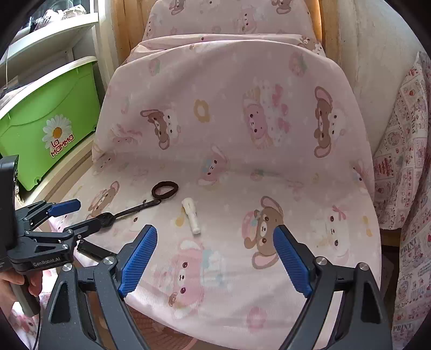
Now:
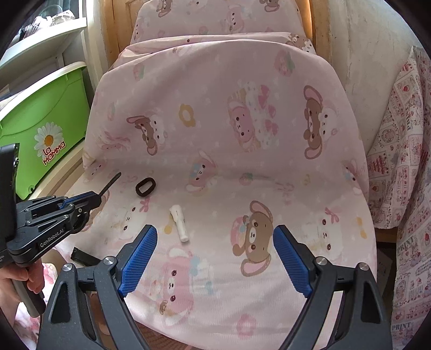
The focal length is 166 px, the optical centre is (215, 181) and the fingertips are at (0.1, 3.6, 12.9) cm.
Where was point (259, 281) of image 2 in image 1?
[270, 274]
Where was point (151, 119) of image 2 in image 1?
[164, 114]
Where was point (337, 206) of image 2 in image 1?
[345, 204]
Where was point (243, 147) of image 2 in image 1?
[255, 144]
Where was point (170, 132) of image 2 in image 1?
[183, 127]
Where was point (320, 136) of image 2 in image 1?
[329, 136]
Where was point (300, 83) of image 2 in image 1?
[312, 84]
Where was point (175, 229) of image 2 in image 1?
[187, 221]
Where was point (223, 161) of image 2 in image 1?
[236, 157]
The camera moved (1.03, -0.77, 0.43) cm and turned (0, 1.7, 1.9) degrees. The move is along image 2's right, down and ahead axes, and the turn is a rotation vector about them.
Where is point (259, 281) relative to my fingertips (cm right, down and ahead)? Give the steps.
Match in image 1: (270, 274)
Lens distortion: too large to triangulate
Depth ≈ 14.2 cm
Right of the camera ≈ 4.5 cm
Down from the camera ≈ 10.2 cm
From the fingertips = (right, down, depth) − fingertips = (4.5, 10.2, 14.2) − (0.1, 3.6, 12.9) = (4.4, 6.6, 1.3) cm
Between the fingers? no
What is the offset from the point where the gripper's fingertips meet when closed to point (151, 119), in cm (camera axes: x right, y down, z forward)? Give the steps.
Match in image 1: (164, 114)
Lens distortion: too large to triangulate
Depth ≈ 24.4 cm
Right of the camera ≈ -10.6 cm
Down from the camera ≈ -10.1 cm
From the fingertips = (right, down, depth) − fingertips = (-10.6, -10.1, 24.4) − (0.1, 3.6, 12.9) = (-10.7, -13.7, 11.5) cm
Between the fingers? no
